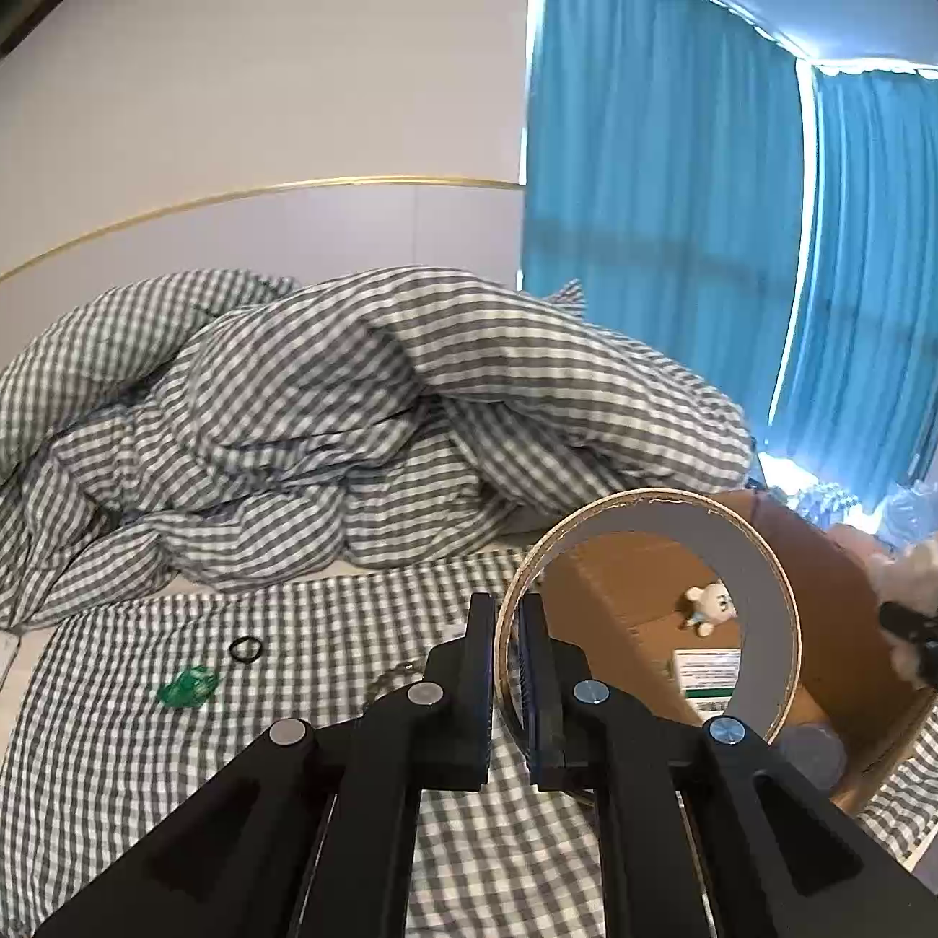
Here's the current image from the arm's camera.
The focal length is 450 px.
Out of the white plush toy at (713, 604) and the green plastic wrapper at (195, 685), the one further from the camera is the white plush toy.
